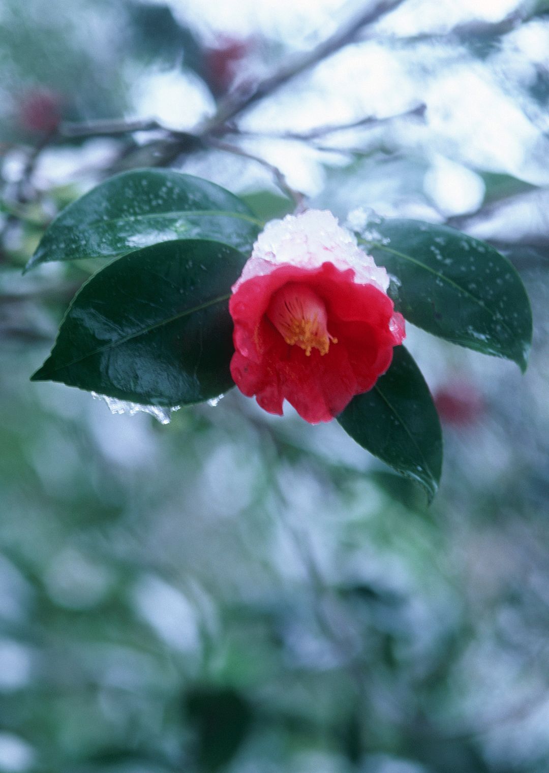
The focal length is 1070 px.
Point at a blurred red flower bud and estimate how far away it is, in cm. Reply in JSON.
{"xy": [225, 62], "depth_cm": 62.8}
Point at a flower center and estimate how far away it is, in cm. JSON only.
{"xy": [301, 317], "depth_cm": 32.8}
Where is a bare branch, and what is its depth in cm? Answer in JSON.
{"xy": [267, 165], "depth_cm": 39.7}
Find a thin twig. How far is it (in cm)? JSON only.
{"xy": [329, 127], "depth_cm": 50.0}
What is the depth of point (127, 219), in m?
0.326
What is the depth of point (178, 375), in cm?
31.4
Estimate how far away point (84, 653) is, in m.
0.829
